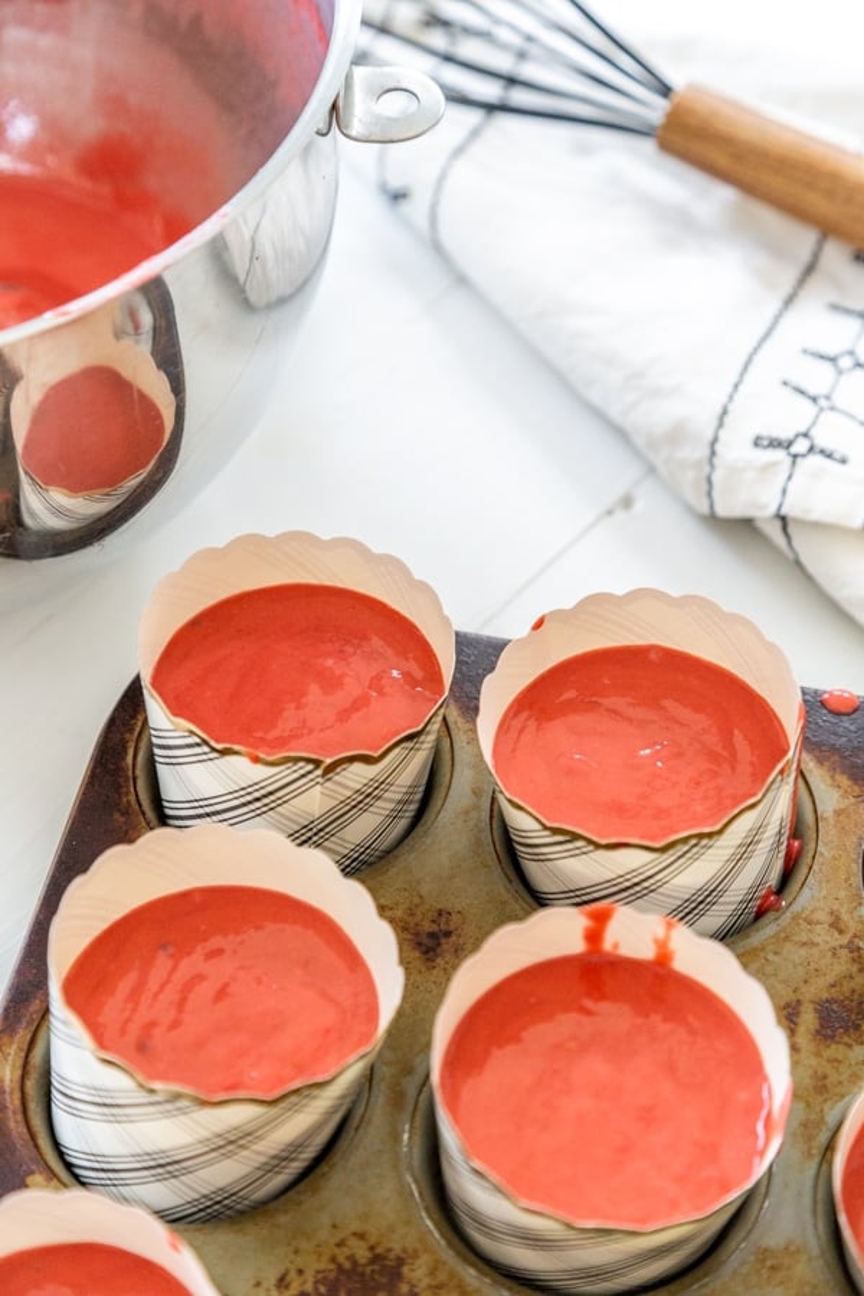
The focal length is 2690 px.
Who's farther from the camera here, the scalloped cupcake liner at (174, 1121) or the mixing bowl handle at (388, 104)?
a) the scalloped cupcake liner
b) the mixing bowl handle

b

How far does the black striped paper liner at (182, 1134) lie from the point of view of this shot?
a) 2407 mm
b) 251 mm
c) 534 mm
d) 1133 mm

c

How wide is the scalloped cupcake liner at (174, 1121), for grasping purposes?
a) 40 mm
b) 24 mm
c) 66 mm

c

